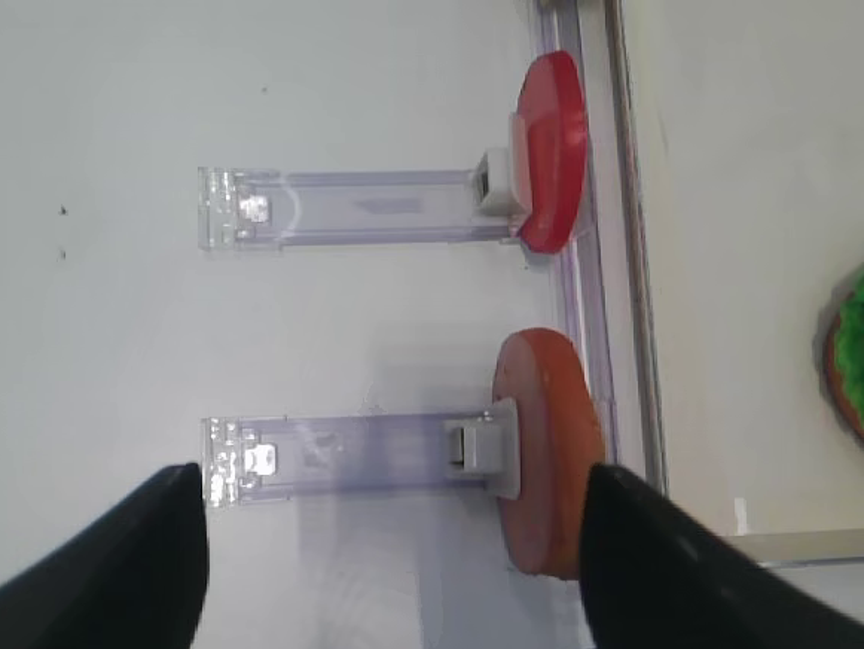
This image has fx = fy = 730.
From the viewpoint of this photo, the tomato slice at <556, 145> is 28.2 centimetres away.
Looking through the wrist camera, the vertical separation between the gripper's forward line and the tomato slice at <556, 145> is 3.2 centimetres up.
The arm's lateral step to align the jaws with the tomato slice at <556, 145> is 6.5 centimetres right.
